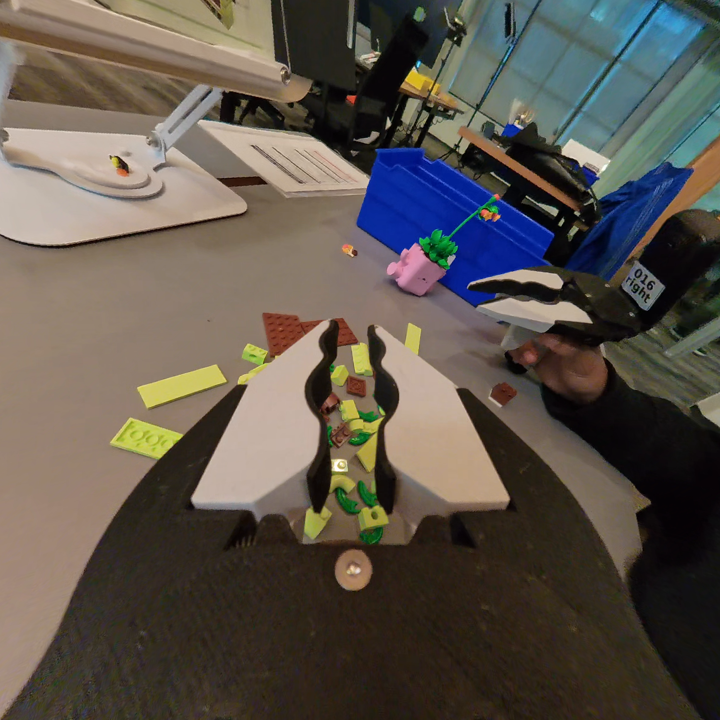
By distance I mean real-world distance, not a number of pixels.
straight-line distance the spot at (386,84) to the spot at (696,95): 5.29 m.
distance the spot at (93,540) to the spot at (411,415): 0.16 m.
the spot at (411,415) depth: 0.09 m.
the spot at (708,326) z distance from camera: 2.96 m.
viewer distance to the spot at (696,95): 4.17 m.
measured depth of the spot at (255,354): 0.23 m.
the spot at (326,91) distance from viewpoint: 1.76 m.
